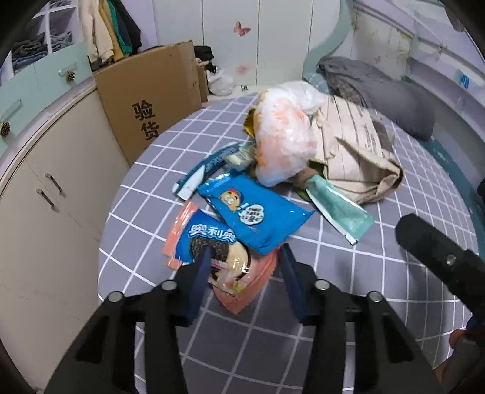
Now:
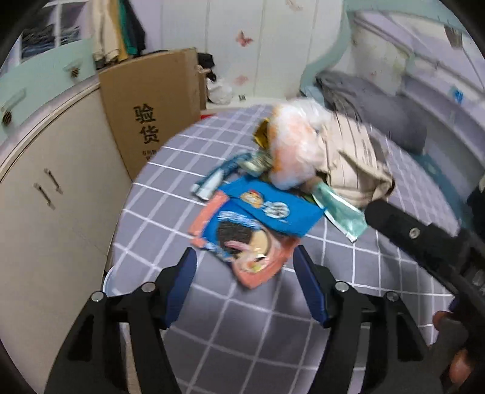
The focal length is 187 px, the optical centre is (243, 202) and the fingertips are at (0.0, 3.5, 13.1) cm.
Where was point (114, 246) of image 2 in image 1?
[100, 250]
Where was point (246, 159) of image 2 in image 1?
[232, 152]
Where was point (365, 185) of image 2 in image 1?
[368, 176]
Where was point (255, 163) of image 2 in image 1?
[242, 156]
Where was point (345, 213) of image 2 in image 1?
[344, 210]
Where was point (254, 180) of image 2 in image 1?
[239, 175]
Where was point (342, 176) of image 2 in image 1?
[341, 167]
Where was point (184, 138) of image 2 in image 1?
[173, 133]
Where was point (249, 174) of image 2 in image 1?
[234, 169]
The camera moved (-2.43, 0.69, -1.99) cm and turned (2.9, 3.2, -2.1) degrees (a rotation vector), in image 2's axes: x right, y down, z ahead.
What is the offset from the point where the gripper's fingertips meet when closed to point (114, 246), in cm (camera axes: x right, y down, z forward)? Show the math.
Same point in image 1: (100, 250)
Lens distortion: too large to triangulate
Depth ≈ 14.5 cm
Right of the camera ≈ -12.5 cm
Down from the camera ≈ 4.2 cm
Offset = (right, down, depth) − fingertips = (-12.5, 4.2, 14.5) − (0.0, 3.5, 13.1) = (-12.5, 0.7, 1.4) cm
Between the fingers? no
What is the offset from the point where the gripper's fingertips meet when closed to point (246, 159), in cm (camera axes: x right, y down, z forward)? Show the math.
Same point in image 1: (232, 152)
Lens distortion: small
With the camera's turn undone = (232, 152) rotated by (-2.9, -3.2, 2.1) degrees = (223, 161)
Parallax in x = 223 − 246 = -23 px
Pixels from centre = 223 − 243 = -20 px
Depth = (focal length × move right − pixels from centre × move ahead) ÷ parallax = (187 × (-2.43) − (-20) × (-1.99)) ÷ (-23) = (-454.41 − 39.8) ÷ (-23) = -494.21 ÷ (-23) = 21.5 cm
Right of the camera = (x − centre x) × depth ÷ focal length = (246 − 243) × 21.5 ÷ 187 = 0.3 cm
Down from the camera = (y − centre y) × depth ÷ focal length = (159 − 202) × 21.5 ÷ 187 = -4.9 cm
Offset = (right, down, depth) − fingertips = (0.3, -4.9, 21.5) − (0.0, 3.5, 13.1) = (0.3, -8.4, 8.4) cm
Between the fingers? no
